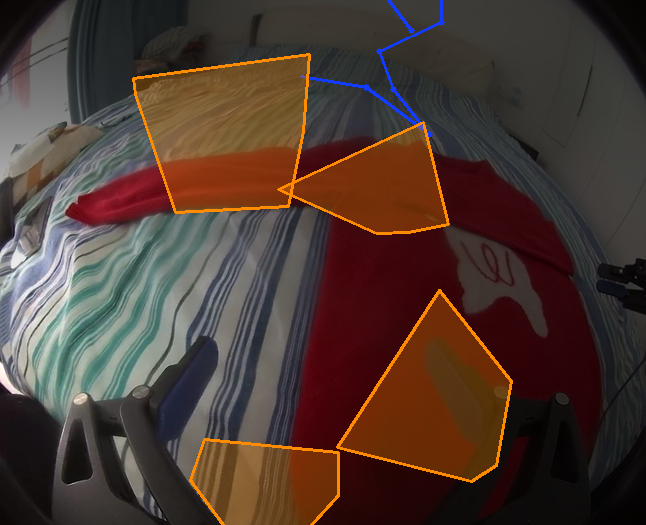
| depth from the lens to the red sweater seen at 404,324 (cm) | 15.9 |
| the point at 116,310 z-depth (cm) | 13.0 |
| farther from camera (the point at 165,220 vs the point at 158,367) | point at 165,220 |
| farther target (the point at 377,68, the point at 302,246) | point at 377,68 |
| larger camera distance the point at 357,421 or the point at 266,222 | point at 266,222 |
